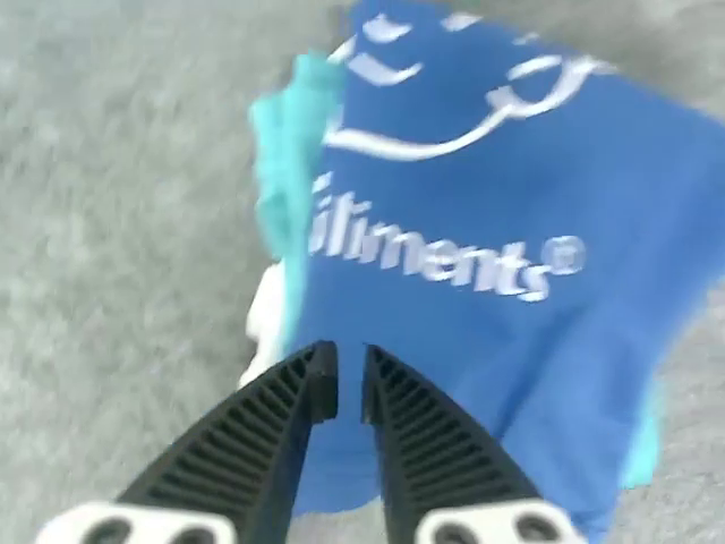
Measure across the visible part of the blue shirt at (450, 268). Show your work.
Real span ≈ 14.3 cm
Edge pixels: (309, 250), (697, 302)
Span in the image = √((697 - 309)² + (302 - 250)²) = 391 px
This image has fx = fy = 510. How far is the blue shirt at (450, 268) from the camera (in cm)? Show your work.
Distance from the camera = focal length · real span / span in the image = 510 · 14.3 / 391 = 18.7 cm
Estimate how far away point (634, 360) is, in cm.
18.9
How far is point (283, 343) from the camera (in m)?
0.19
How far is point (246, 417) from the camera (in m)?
0.10
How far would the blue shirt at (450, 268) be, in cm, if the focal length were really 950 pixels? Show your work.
Distance from the camera = focal length · real span / span in the image = 950 · 14.3 / 391 = 34.7 cm
